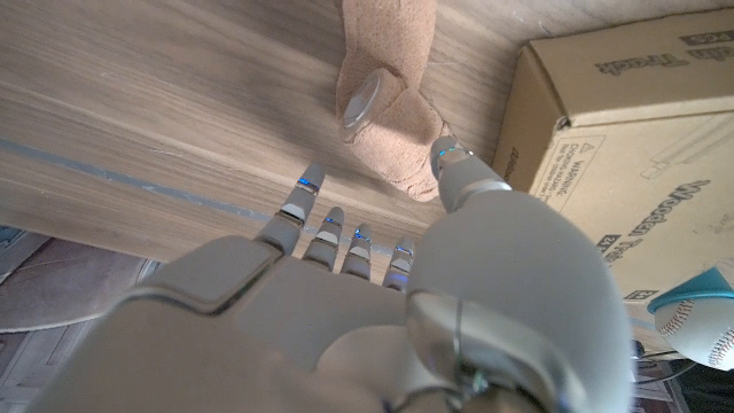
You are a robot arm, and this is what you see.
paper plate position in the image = Not in this picture.
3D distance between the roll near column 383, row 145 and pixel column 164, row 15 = 0.153 m.
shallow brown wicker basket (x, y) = Can't see any shallow brown wicker basket.
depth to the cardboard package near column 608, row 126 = 0.106 m.
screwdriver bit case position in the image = Not found.
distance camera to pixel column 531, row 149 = 0.134 m.
